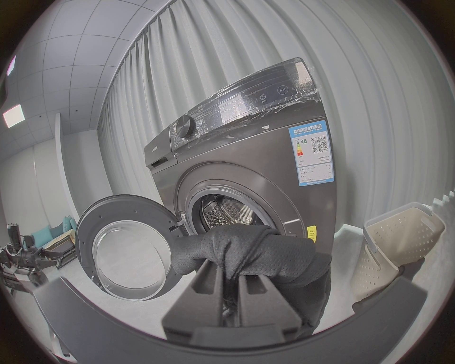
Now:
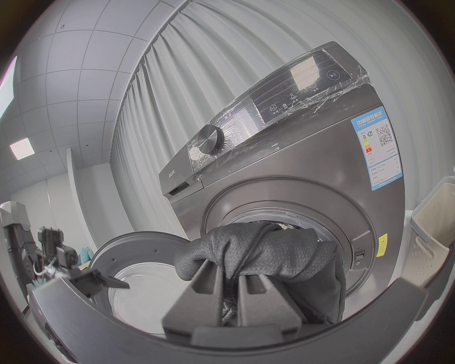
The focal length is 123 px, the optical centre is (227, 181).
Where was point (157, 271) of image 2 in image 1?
[134, 228]
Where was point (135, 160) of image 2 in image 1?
[123, 130]
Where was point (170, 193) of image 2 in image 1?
[152, 165]
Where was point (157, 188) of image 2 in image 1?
[141, 157]
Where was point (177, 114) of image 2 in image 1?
[170, 89]
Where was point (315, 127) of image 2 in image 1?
[259, 129]
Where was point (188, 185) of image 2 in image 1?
[166, 159]
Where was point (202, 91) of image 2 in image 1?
[198, 71]
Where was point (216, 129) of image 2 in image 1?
[190, 119]
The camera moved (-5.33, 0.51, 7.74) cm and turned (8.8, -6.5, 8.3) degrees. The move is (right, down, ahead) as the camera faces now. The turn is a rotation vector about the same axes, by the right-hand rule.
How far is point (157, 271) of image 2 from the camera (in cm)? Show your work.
Same point in image 1: (134, 228)
Lens distortion: too large to triangulate
Depth by eye ~ 26.6 cm
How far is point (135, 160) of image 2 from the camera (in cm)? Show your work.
Same point in image 1: (123, 130)
Lens distortion: too large to triangulate
Depth by eye ~ 166.1 cm
